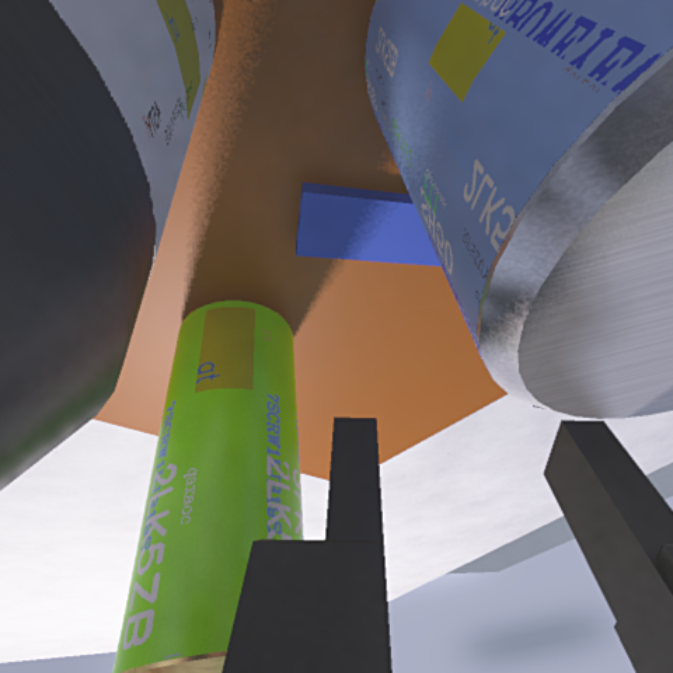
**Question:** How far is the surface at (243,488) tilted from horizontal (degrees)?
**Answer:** 90 degrees

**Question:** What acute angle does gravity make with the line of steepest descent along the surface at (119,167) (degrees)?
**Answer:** 0 degrees

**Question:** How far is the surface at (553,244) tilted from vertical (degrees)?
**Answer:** 45 degrees

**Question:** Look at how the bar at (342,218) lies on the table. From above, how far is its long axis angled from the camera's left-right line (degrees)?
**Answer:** 9 degrees

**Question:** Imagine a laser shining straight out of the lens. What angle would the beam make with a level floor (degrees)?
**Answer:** 42 degrees

